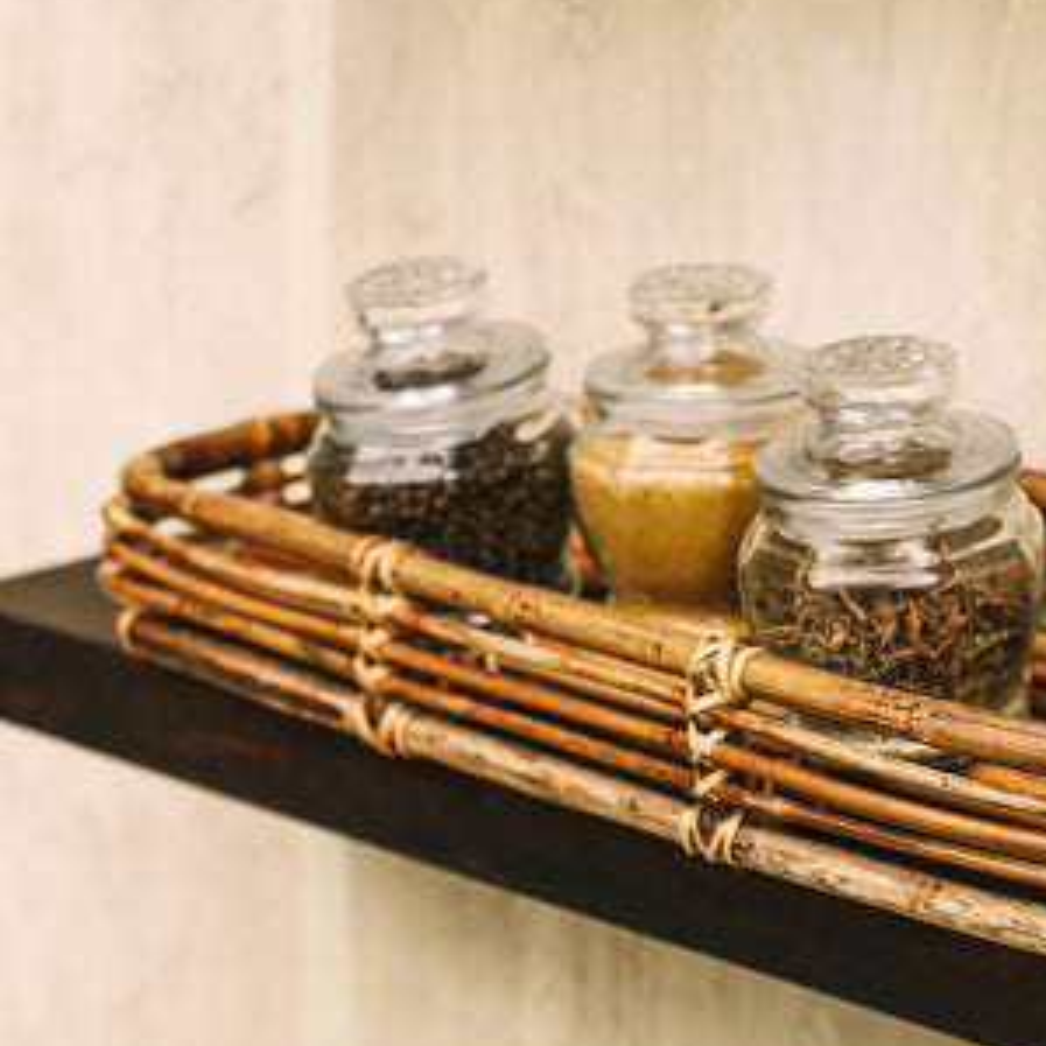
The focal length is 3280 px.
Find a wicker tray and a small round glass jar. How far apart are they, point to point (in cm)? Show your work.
Wicker tray: at (785, 781), depth ~ 81.8 cm
Small round glass jar: at (897, 533), depth ~ 83.8 cm
Difference across the image ~ 6.7 cm
Depth difference = 83.8 - 81.8 = 2.0 cm
Total distance = sqrt(difference across the image**2 + depth difference**2) = sqrt(6.7**2 + 2.0**2) = 7.0 cm
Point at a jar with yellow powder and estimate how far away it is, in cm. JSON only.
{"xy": [680, 439], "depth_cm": 91.5}
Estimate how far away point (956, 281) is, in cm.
98.5
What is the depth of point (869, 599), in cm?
83.5
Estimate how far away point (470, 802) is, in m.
0.901
